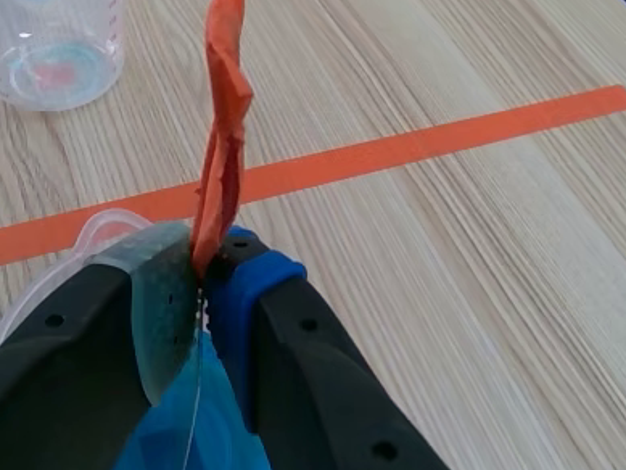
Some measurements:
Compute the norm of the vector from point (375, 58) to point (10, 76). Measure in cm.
20.8 centimeters
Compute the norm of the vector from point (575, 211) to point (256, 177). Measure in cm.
16.8 centimeters
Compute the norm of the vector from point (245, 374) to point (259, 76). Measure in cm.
28.4 centimeters
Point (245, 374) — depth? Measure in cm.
10.5 centimeters
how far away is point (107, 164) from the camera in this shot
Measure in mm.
310 millimeters
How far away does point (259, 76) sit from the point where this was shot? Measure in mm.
363 millimeters
